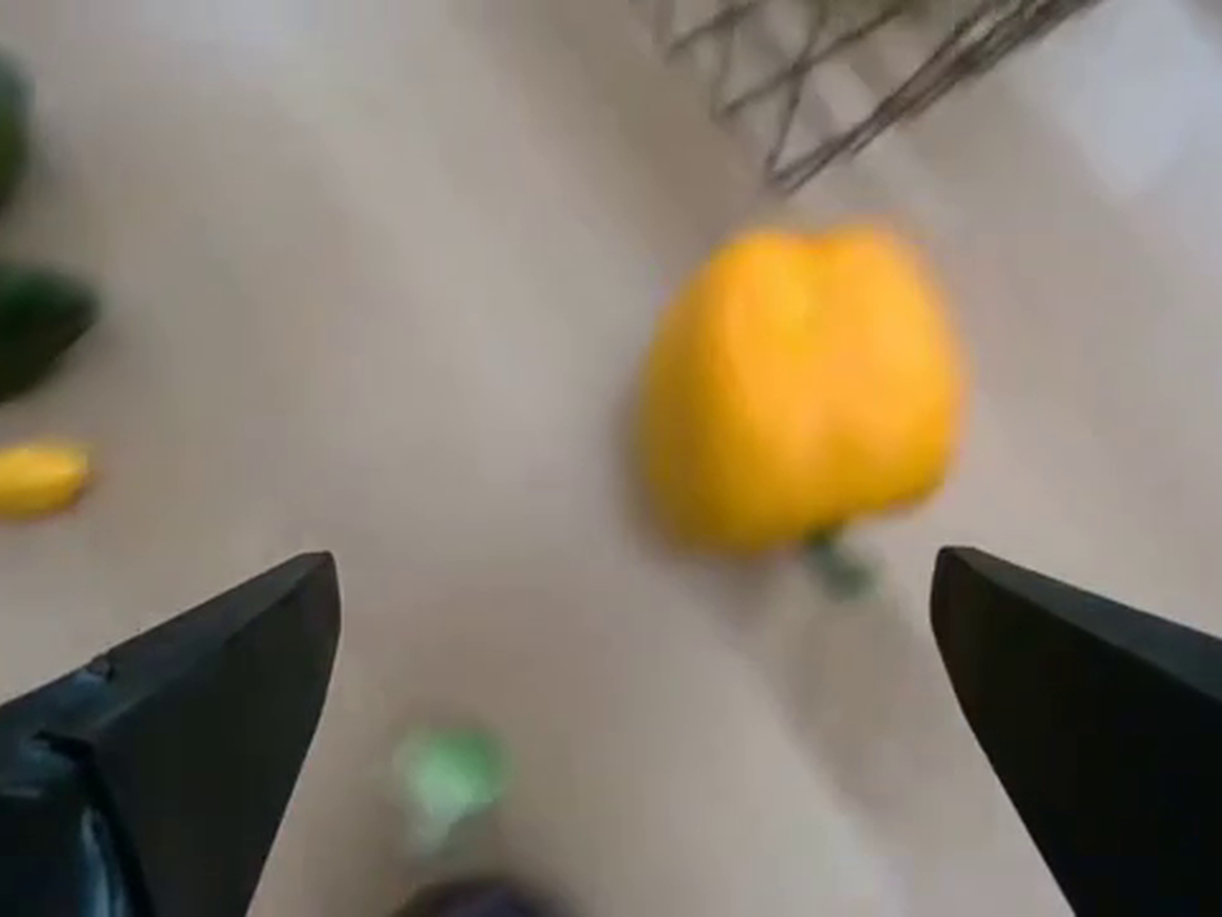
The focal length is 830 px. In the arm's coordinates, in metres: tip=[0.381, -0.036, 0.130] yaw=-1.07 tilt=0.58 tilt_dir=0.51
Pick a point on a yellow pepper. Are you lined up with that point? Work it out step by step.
Yellow pepper: pixel (803, 383)
Spot straight below the gripper: (588, 627)
Offset right in the picture ≈ 0.045 m
Offset up in the picture ≈ 0.052 m
Picture right, in the arm's axes = (cos(yaw), sin(yaw)) = (cos(-1.07), sin(-1.07)) = (0.480, -0.877)
Picture up, in the arm's axes = (-sin(yaw), cos(yaw)) = (0.877, 0.480)
Move = offset right · picture right + offset up · picture up = 0.045 · (0.480, -0.877) + 0.052 · (0.877, 0.480) = (0.067, -0.015) m
New position = tip + move = (0.381, -0.036) + (0.067, -0.015) = (0.448, -0.051) m
Distance to move = √(0.067² + (-0.015)²) = 0.069 m
Lined up (within 0.02 m)? 0.069 ≥ 0.02, so no
